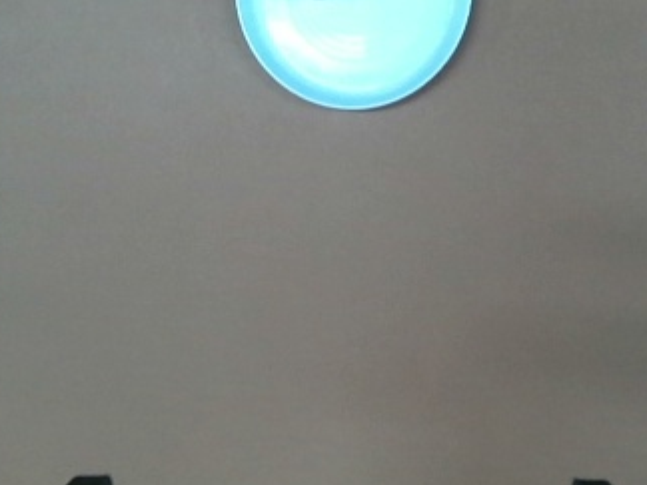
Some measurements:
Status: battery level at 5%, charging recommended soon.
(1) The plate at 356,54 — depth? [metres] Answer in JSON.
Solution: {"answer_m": 0.616}
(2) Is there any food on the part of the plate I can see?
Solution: No, the visible part of the plate is empty.
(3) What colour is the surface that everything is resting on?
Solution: The surface is a brownish grey.
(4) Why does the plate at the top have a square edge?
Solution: The plate's edge isn't square; it is curved and looks round.
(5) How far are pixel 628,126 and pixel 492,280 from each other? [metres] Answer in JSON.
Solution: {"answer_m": 0.165}
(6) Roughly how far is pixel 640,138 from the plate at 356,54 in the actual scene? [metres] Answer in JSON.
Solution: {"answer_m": 0.236}
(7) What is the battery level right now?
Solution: It's at 5%.
